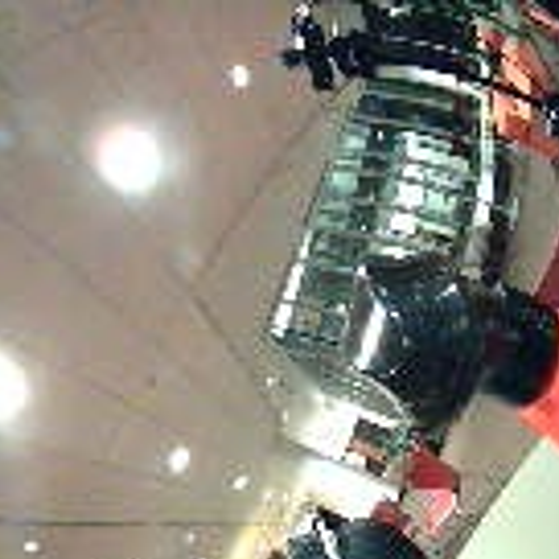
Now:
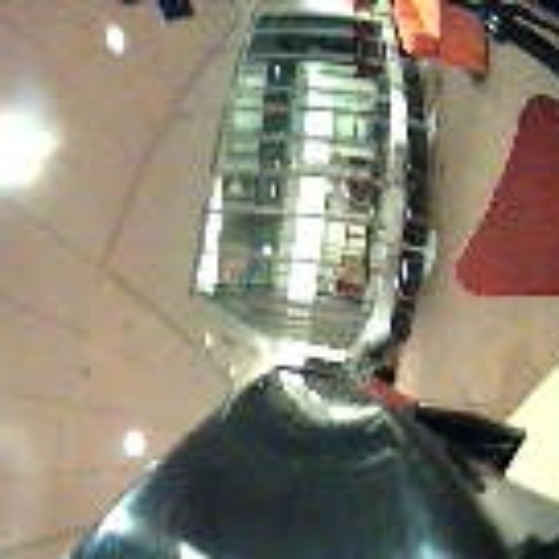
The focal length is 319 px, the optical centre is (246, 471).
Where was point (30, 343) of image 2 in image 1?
[112, 339]
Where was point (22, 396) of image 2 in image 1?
[91, 385]
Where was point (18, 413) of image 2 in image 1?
[83, 399]
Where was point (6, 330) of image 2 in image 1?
[93, 322]
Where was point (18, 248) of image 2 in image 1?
[122, 251]
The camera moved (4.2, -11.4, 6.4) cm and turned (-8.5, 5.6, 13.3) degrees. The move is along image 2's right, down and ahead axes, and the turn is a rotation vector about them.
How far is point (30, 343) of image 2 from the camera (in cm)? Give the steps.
Same point in image 1: (112, 339)
Lens distortion: too large to triangulate
Estimated depth ≈ 169.9 cm
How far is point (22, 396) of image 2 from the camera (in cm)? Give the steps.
Same point in image 1: (91, 385)
Lens distortion: too large to triangulate
Estimated depth ≈ 176.9 cm
